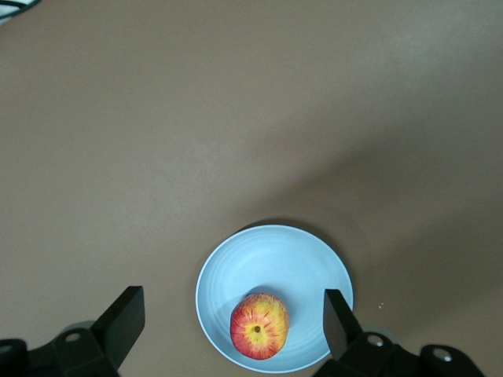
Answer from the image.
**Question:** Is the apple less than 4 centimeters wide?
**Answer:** no

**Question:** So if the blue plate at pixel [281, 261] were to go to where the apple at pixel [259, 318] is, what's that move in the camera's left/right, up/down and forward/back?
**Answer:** left: 2.9 centimeters, then down: 5.5 centimeters, then back: 4.8 centimeters

